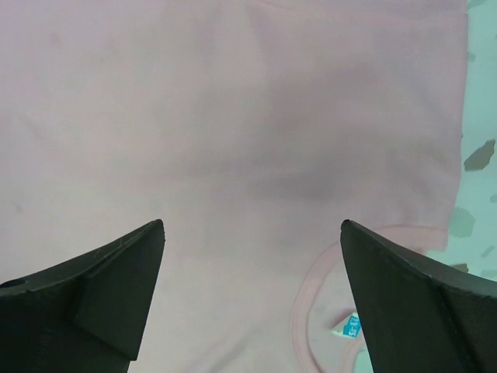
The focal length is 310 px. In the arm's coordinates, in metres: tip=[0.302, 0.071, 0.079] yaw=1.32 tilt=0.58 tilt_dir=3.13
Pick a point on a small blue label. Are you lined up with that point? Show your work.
Small blue label: pixel (352, 326)
Where the gripper would land: (268, 185)
Offset right in the image ≈ 0.071 m
Offset up in the image ≈ -0.120 m
Image right, in the arm's axes = (cos(yaw), sin(yaw)) = (cos(1.32), sin(1.32)) = (0.248, 0.969)
Image up, in the arm's axes = (-sin(yaw), cos(yaw)) = (-0.969, 0.248)
Move = offset right · image right + offset up · image up = 0.071 · (0.248, 0.969) + (-0.120) · (-0.969, 0.248) = (0.134, 0.039) m
Goal = tip + move = (0.302, 0.071) + (0.134, 0.039) = (0.436, 0.110) m
Length of the move = √(0.134² + 0.039²) = 0.140 m
Lined up (within 0.02 m)? 0.140 ≥ 0.02, so no
